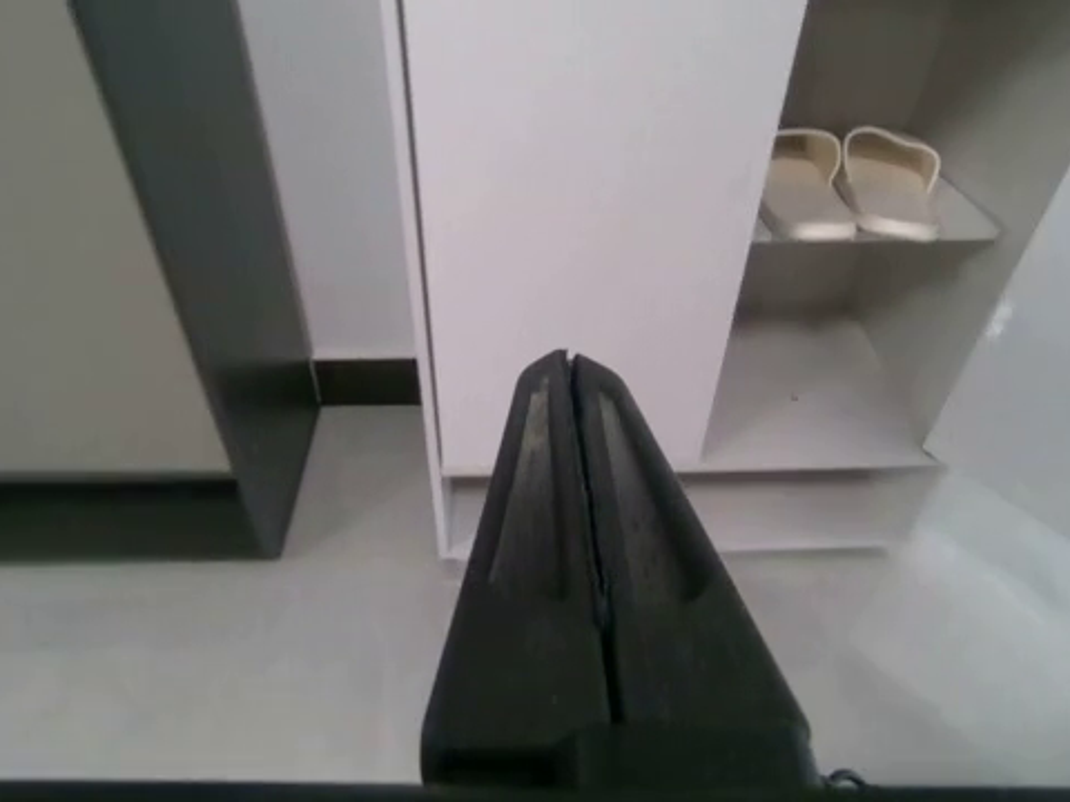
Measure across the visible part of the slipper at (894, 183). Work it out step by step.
Real span: about 8.1 cm
Endpoints: (836, 181), (932, 185)
Span in the image = sqrt((932 - 836)^2 + (185 - 181)^2) = 96 px
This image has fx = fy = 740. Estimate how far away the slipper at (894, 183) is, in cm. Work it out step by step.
Distance from the camera = focal length * real span / span in the image = 740 * 8.1 / 96 = 62.4 cm
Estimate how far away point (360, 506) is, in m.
0.842
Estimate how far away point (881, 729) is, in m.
0.657
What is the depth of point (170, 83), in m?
0.540
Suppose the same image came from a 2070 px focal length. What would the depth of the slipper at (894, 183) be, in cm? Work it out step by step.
Distance from the camera = focal length * real span / span in the image = 2070 * 8.1 / 96 = 174.7 cm
